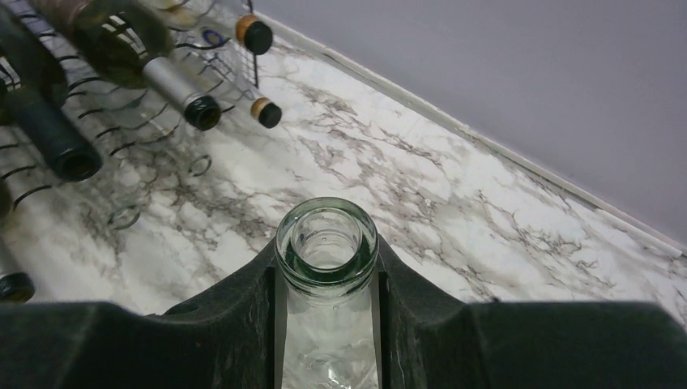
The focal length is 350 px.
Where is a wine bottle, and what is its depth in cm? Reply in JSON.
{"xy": [120, 36], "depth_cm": 28.7}
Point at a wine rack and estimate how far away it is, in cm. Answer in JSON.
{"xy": [232, 61], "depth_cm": 42.5}
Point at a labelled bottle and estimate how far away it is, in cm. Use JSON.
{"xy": [239, 26], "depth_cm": 31.4}
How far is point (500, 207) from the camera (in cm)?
47.1
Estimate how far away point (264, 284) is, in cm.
9.3
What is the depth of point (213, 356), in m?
0.057
